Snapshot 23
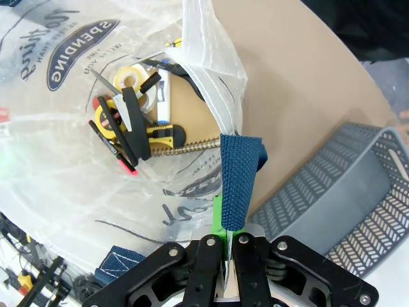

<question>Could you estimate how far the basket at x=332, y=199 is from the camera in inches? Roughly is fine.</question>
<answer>The z-distance from the camera to the basket at x=332, y=199 is 17 inches.</answer>
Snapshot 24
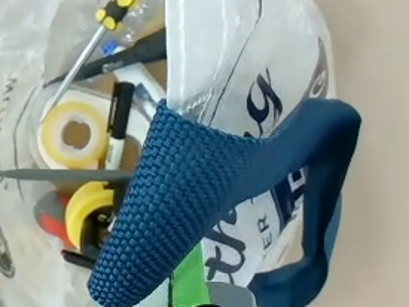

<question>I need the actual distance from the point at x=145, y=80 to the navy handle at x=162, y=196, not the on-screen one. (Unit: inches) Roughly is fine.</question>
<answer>From the point at x=145, y=80 to the navy handle at x=162, y=196 it is 11 inches.</answer>
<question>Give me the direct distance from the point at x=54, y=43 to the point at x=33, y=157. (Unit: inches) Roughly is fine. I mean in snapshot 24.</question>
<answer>distance from the point at x=54, y=43 to the point at x=33, y=157 is roughly 3 inches</answer>
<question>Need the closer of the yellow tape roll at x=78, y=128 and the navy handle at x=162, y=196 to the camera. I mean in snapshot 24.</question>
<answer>Measured from the camera, the closer of the yellow tape roll at x=78, y=128 and the navy handle at x=162, y=196 is the navy handle.</answer>
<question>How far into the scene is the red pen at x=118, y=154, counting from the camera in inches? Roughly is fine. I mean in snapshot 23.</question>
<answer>Looking through the camera, the red pen at x=118, y=154 is about 14 inches away.</answer>
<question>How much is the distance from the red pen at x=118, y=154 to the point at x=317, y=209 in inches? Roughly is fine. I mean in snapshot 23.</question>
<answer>The red pen at x=118, y=154 and the point at x=317, y=209 are 15 inches apart.</answer>
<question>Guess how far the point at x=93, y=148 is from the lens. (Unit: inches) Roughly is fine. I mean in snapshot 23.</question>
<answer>From the lens, the point at x=93, y=148 is about 14 inches away.</answer>
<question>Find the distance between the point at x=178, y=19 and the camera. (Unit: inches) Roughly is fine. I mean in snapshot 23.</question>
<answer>Along the camera's viewing axis, the point at x=178, y=19 is 13 inches out.</answer>
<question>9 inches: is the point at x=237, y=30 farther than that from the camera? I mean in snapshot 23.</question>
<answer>yes</answer>
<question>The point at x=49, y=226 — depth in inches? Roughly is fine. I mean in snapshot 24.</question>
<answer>The point at x=49, y=226 lies at roughly 15 inches from the camera.</answer>
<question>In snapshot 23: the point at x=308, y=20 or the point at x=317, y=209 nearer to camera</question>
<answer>Between the point at x=308, y=20 and the point at x=317, y=209, the lens is nearest to the point at x=308, y=20.</answer>
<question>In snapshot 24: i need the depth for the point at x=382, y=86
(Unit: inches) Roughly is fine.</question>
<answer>Seen from the camera, the point at x=382, y=86 lies at a depth of 15 inches.</answer>
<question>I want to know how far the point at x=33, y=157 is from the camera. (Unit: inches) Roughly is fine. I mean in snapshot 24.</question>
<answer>The distance from the camera to the point at x=33, y=157 is 15 inches.</answer>
